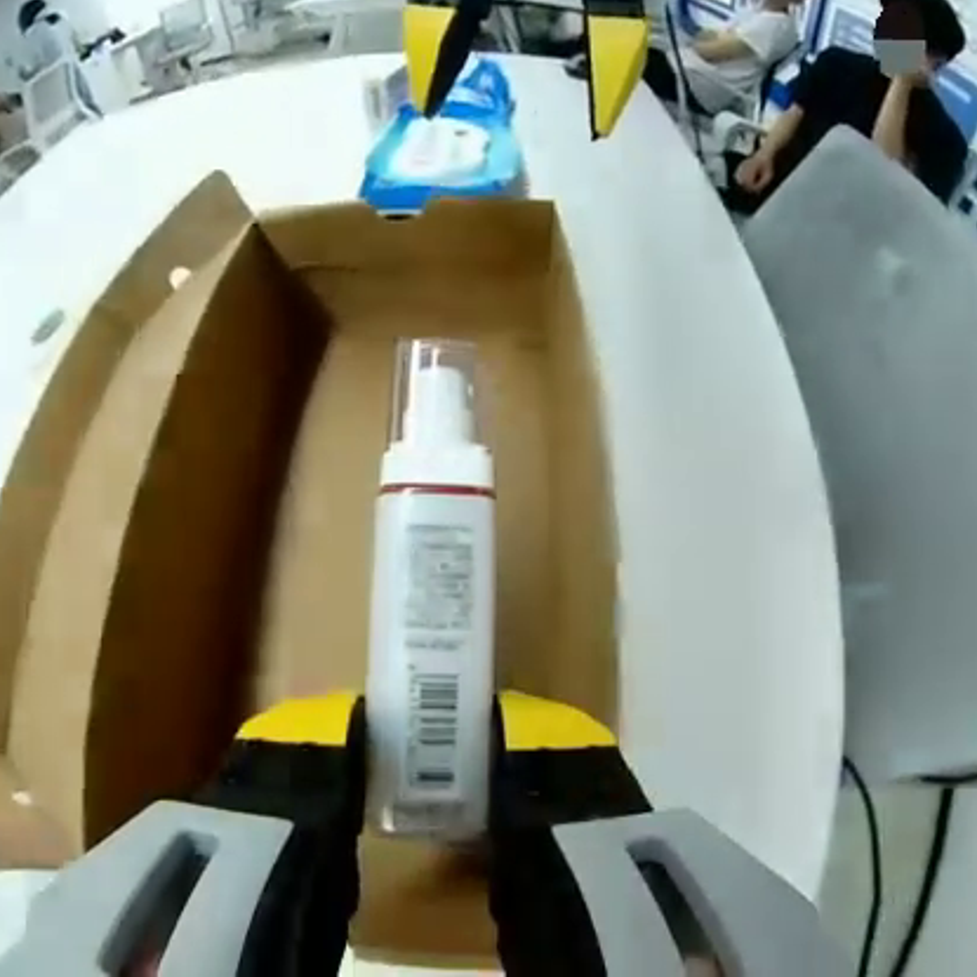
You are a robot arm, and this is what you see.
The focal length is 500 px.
the white pump bottle width - 27 mm.
range the open cardboard shoe box at pixel column 168, row 530 to the white pump bottle at pixel column 429, row 625 - 120 mm.
farther one between the open cardboard shoe box and the white table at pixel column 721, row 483 - The white table.
